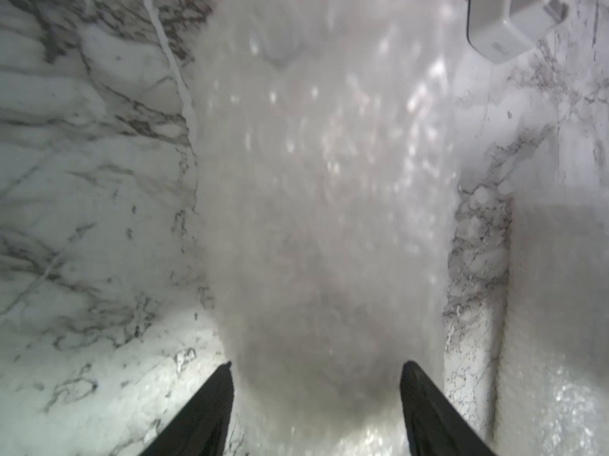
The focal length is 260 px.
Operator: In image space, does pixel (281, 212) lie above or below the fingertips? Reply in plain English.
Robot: Pixel (281, 212) appears above the fingertips in the photo.
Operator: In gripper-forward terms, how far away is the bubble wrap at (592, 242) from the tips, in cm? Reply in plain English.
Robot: About 10.2 centimetres along the axis.
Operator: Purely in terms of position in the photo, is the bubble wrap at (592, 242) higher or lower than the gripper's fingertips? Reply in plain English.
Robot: The bubble wrap at (592, 242) is higher in the photo.
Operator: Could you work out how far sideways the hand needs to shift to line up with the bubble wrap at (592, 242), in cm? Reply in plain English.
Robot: Probably 20.7 centimetres to the right.
